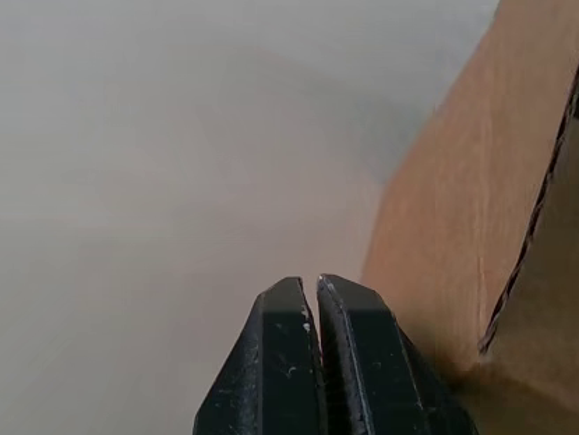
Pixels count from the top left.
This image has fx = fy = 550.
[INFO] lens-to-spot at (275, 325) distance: 2.8 in
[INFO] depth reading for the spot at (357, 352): 2.7 in
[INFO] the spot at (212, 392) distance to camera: 2.6 in
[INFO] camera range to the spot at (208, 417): 2.5 in
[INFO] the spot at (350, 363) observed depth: 2.7 in
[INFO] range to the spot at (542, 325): 3.1 in
